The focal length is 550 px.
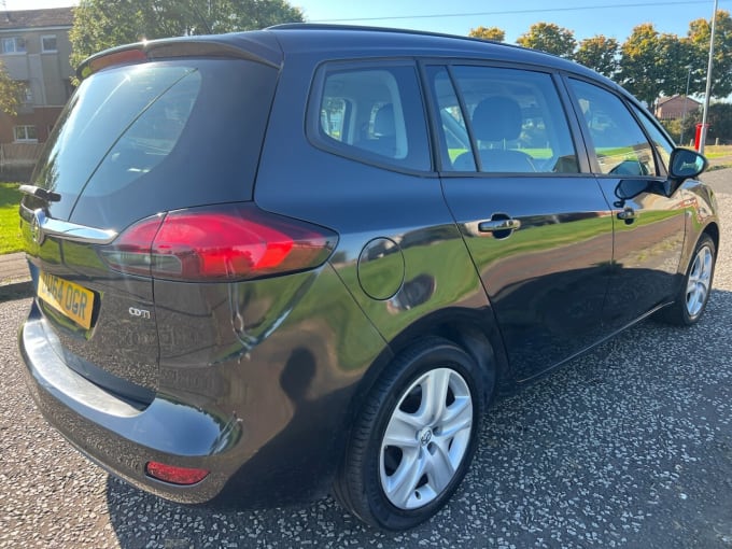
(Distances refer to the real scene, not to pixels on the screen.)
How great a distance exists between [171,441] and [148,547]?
740mm

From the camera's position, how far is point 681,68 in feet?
160

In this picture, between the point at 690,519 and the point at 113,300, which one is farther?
the point at 690,519

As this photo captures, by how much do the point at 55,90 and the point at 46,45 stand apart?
2.66 meters

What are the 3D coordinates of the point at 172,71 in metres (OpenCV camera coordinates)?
(-0.67, -0.71, 1.92)

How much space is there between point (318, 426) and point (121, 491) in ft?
3.99

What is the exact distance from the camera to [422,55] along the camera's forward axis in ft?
7.34

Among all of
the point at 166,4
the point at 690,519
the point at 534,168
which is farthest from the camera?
the point at 166,4

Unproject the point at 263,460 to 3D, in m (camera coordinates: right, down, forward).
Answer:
(-0.32, 0.57, 1.70)

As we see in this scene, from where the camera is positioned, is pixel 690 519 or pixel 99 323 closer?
pixel 99 323

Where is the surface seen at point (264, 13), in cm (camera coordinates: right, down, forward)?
(-500, -1284, 2712)

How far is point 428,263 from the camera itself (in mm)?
1985

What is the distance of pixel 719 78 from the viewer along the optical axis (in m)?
48.9

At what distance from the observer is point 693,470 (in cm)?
254

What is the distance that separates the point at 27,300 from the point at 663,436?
5.50m

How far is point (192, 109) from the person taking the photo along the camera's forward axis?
69.8 inches

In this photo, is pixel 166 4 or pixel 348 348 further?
pixel 166 4

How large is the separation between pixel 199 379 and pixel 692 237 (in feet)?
12.2

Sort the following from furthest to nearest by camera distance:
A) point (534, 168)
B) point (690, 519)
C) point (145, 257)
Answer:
point (534, 168)
point (690, 519)
point (145, 257)

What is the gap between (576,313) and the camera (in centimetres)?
283

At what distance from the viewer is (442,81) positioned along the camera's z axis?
2303 millimetres

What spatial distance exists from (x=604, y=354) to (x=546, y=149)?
5.67 feet

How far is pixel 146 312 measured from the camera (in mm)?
1659
